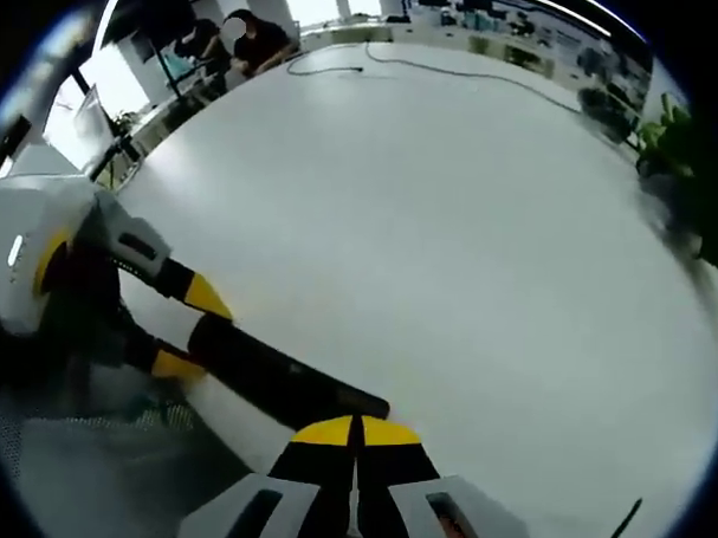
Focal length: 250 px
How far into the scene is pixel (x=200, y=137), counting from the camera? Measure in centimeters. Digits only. 39.8
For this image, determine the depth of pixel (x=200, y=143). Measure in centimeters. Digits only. 37.5
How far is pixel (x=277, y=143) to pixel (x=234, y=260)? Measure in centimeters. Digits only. 18.8
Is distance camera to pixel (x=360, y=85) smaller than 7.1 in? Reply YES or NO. NO
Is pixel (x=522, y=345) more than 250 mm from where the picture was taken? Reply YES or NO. NO
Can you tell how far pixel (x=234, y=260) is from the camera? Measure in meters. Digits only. 0.199
